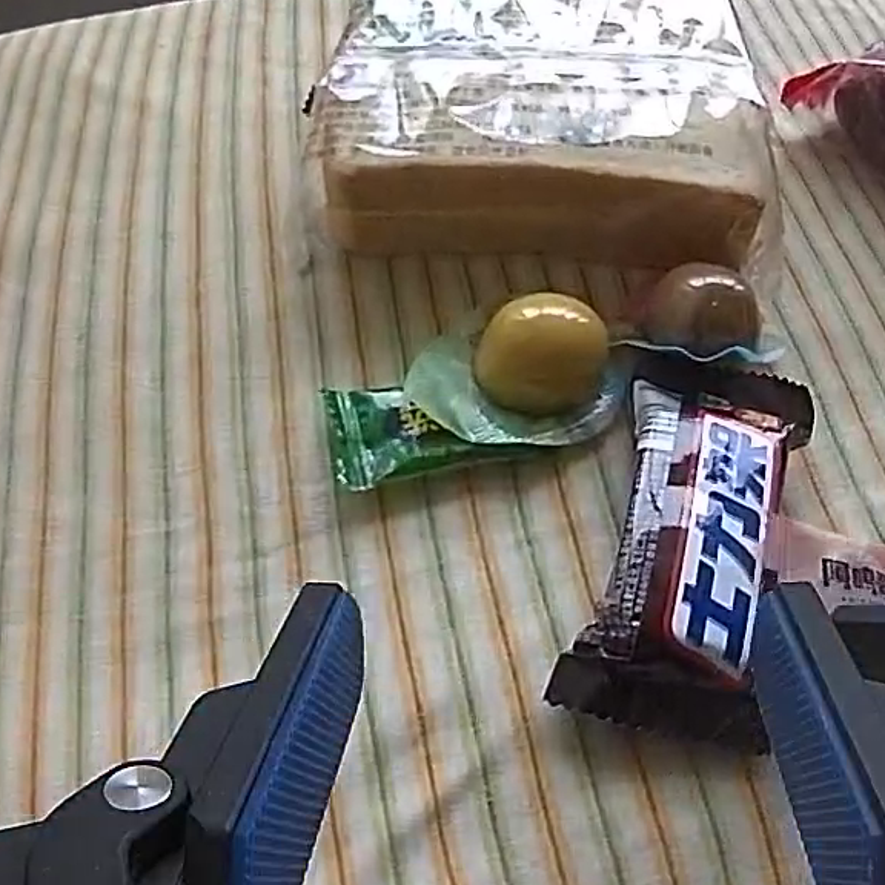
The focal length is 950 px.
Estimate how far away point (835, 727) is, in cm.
8.3
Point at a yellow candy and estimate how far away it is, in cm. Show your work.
Pixel: (546, 348)
Endpoints: (481, 333), (601, 373)
Apparent size = √((601 − 481)² + (373 − 333)²) = 126 px
Physical size ≈ 2.7 cm
Depth = focal length × physical size ÷ apparent size = 950 × 2.7 ÷ 126 = 20.4 cm
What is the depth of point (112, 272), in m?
0.214
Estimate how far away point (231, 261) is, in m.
0.221
